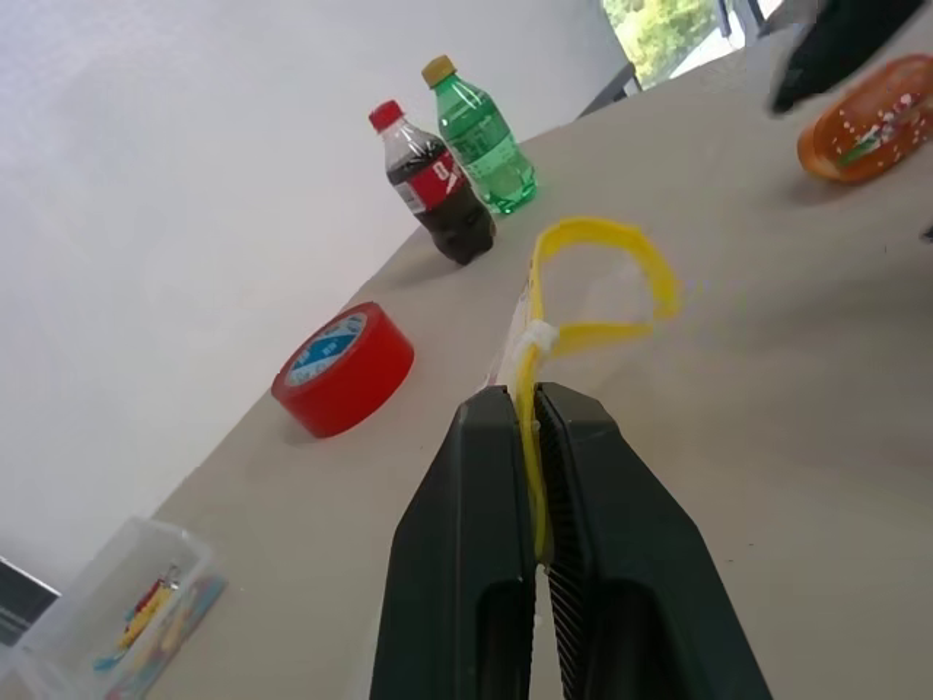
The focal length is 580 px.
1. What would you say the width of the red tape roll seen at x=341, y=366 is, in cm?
10.8 centimetres
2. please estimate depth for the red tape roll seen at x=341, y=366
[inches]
16.8 inches
